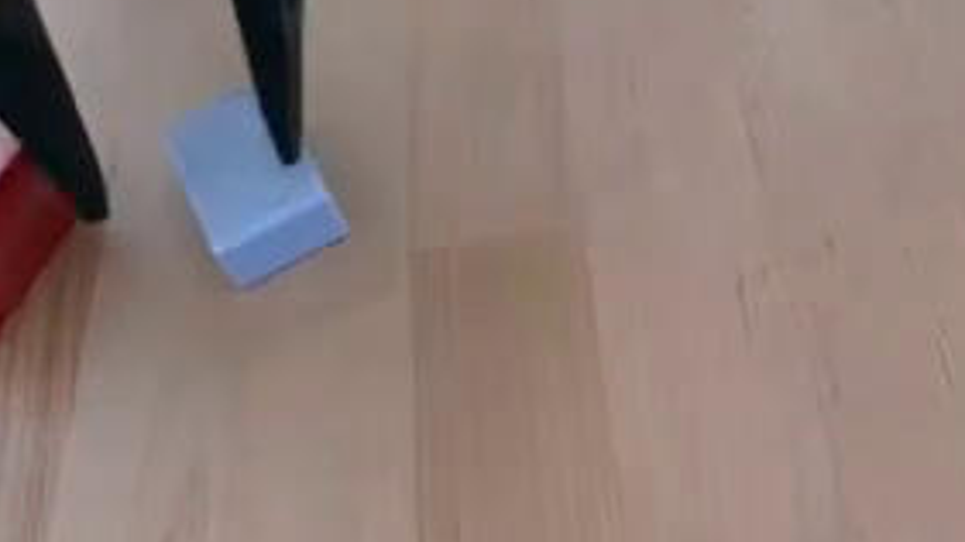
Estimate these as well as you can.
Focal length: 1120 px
**Not the length, the width: how wide is the blue block, in centimeters? Roughly is fine.**
roughly 3 cm

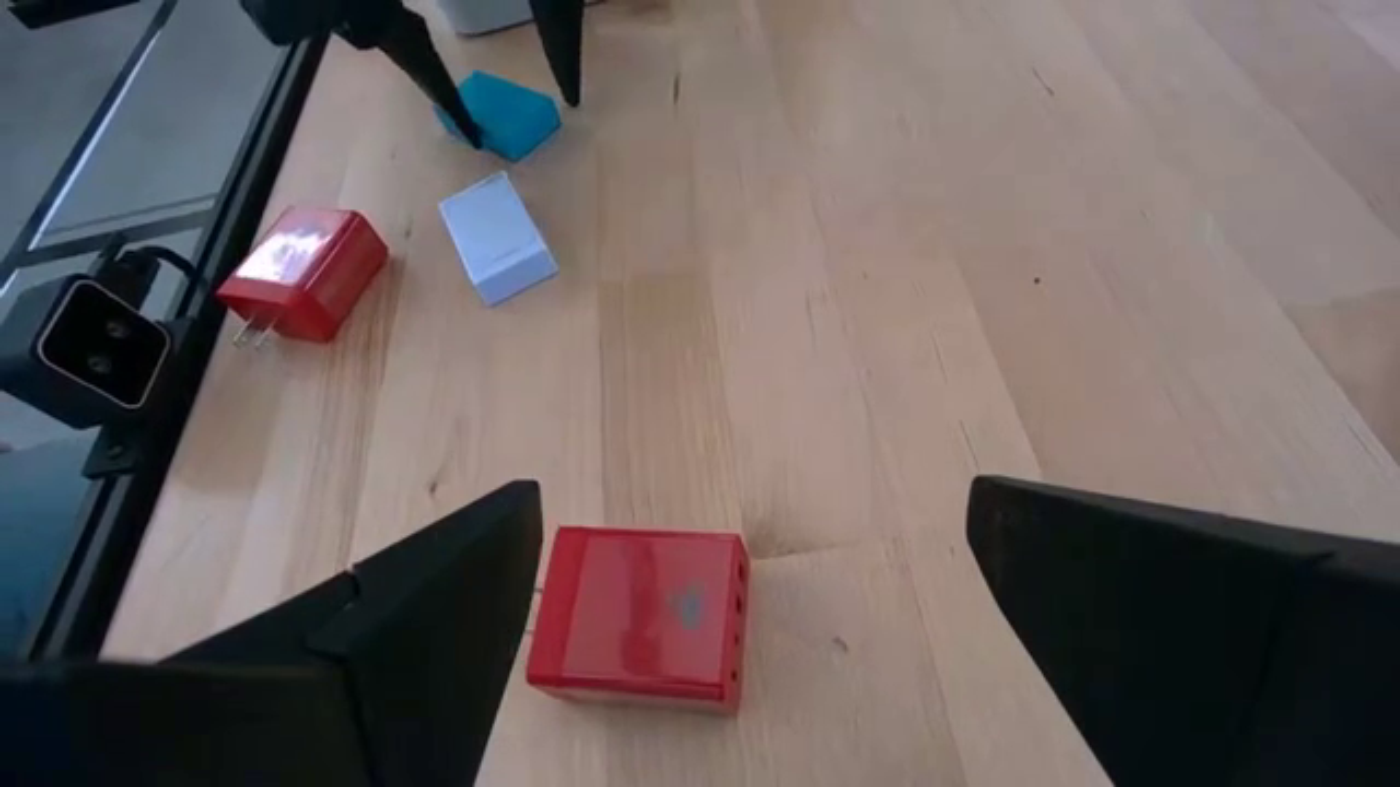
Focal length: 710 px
**Not the length, the width: how wide is the red plug block at [294, 287], in centimeters? Roughly is fine.**
roughly 7 cm

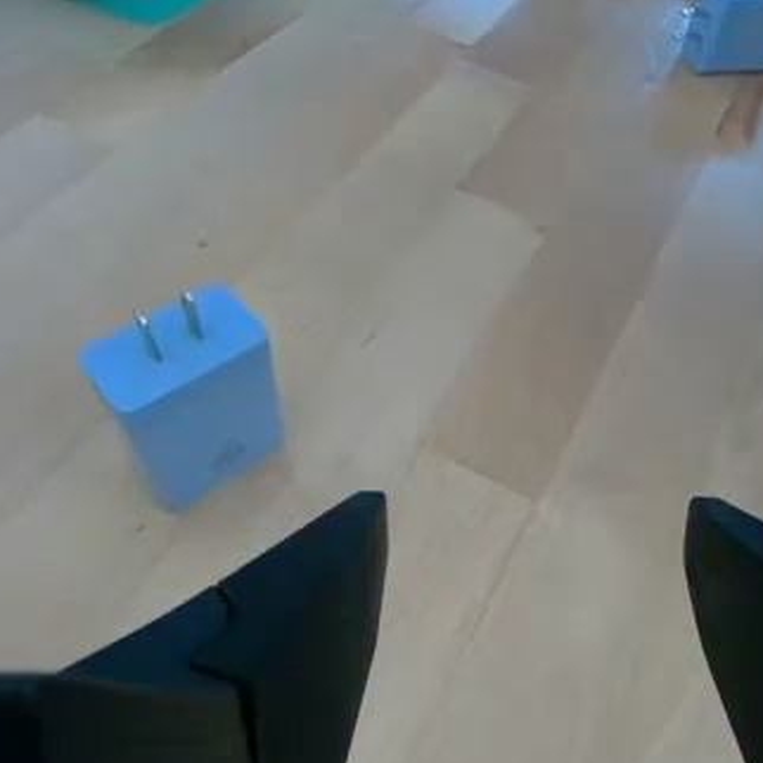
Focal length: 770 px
**Not the length, the width: how wide is the light blue block at [195, 401], in centimeters? Roughly is fine.**
roughly 4 cm

